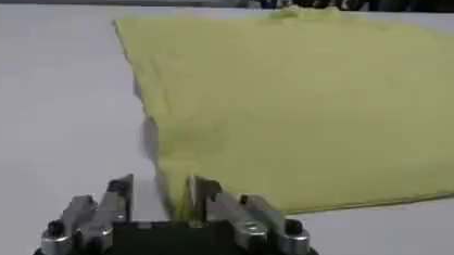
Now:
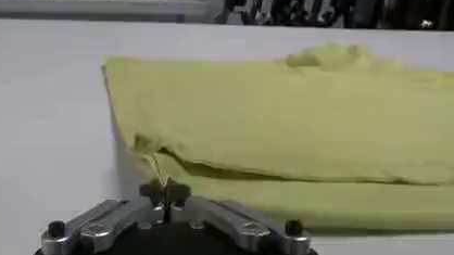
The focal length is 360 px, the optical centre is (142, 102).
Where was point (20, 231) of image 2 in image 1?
[39, 214]
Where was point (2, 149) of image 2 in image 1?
[20, 131]
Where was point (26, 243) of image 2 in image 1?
[46, 227]
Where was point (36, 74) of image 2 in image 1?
[53, 57]
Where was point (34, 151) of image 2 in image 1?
[52, 133]
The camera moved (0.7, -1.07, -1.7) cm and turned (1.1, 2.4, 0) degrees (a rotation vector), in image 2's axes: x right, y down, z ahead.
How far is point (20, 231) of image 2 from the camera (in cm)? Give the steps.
In image 1: (39, 214)
Lens distortion: small
With the camera's turn undone = (39, 214) rotated by (-1.1, -2.4, 0) degrees = (22, 223)
Shift in y = 223 − 231 = -8 px, too small to triangulate
Depth by eye ≈ 21.6 cm
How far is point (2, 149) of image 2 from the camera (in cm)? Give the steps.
In image 1: (20, 131)
Lens distortion: small
With the camera's turn undone = (20, 131) rotated by (-1.1, -2.4, 0) degrees = (3, 138)
Shift in y = 138 − 149 = -11 px
Pixels from centre = 138 − 102 = 36 px
Depth = (focal length × move down − pixels from centre × move ahead) ÷ shift = (360 × (-1.07) − 36 × (-1.7)) ÷ (-11) = (-385.2 − (-61.2)) ÷ (-11) = -324 ÷ (-11) = 29.5 cm
